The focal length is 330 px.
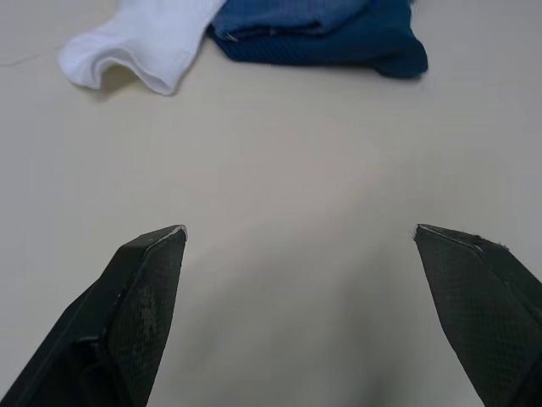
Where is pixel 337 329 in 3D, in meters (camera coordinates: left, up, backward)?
(-0.023, -0.043, -0.114)

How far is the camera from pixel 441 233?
0.088 metres

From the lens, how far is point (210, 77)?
227 mm

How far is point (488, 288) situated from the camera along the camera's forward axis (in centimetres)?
6.8

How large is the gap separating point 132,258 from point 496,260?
0.253ft

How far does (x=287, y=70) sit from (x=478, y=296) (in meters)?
0.192

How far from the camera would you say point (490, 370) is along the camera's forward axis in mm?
67

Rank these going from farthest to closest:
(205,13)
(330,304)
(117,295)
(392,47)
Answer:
1. (205,13)
2. (392,47)
3. (330,304)
4. (117,295)

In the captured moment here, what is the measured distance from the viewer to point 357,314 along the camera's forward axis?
0.376ft

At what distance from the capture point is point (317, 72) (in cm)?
22.2

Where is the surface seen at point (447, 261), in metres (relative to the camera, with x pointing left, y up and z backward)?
(-0.045, -0.015, -0.084)

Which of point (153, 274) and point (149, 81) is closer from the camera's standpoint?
point (153, 274)

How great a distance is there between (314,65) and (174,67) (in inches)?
3.83

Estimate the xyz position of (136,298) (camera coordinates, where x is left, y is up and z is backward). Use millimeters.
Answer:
(26, -19, -65)

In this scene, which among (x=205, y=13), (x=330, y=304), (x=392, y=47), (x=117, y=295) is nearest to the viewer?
(x=117, y=295)

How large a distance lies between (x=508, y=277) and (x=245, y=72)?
204mm

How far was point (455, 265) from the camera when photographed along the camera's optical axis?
0.080 m

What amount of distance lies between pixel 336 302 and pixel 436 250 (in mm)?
44

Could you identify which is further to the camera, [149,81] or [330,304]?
[149,81]

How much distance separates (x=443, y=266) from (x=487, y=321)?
0.020m

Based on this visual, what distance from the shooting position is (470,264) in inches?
2.89

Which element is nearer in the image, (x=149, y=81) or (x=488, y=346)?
(x=488, y=346)

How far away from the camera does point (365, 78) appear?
0.714ft
